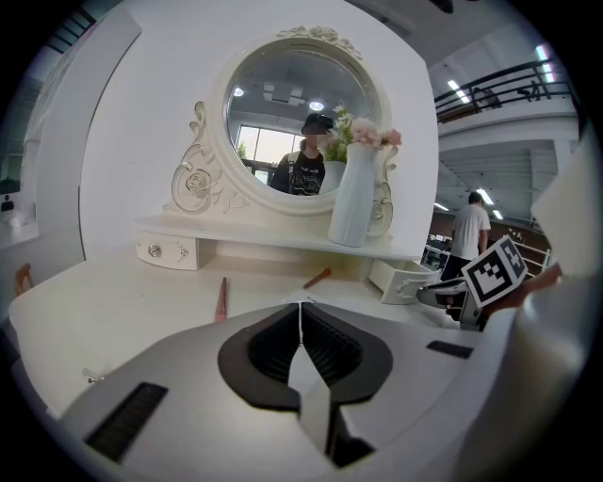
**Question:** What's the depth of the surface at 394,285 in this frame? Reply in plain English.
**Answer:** The depth is 0.241 meters.

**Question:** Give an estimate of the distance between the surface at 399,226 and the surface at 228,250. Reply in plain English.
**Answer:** roughly 0.561 meters

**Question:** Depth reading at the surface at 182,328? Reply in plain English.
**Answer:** Estimated at 0.126 meters.

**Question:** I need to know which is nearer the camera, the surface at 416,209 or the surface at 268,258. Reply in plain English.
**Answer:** Closer: the surface at 268,258

